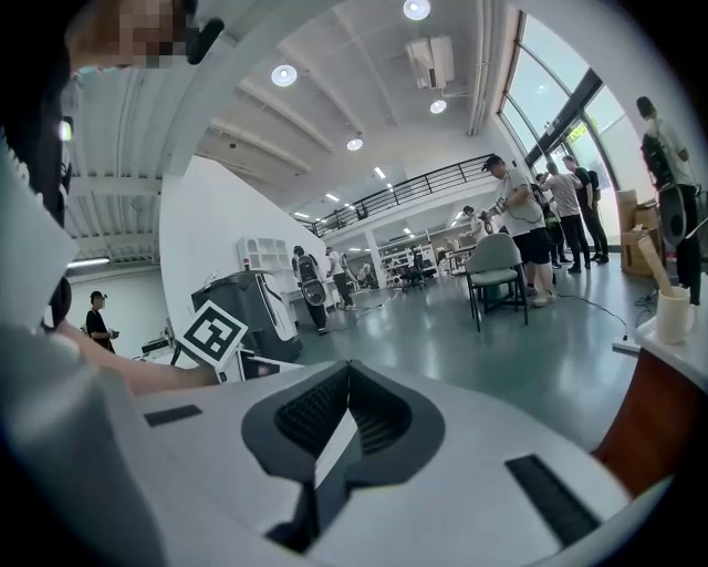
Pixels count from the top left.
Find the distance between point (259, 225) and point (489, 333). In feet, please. roughly 12.9 ft
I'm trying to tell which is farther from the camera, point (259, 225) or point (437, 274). point (437, 274)
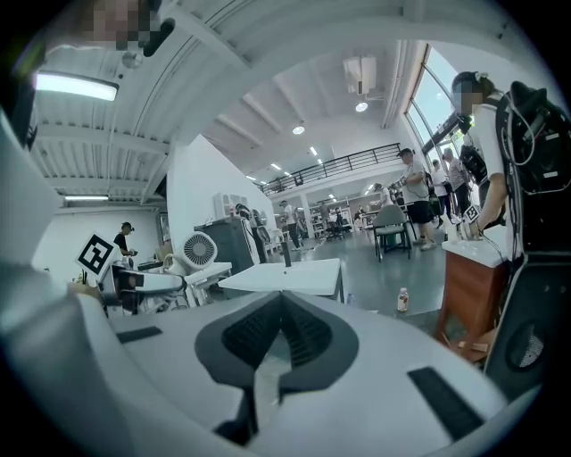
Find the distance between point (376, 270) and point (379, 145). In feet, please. roughly 21.0 ft
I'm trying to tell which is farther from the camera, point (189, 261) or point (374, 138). point (374, 138)
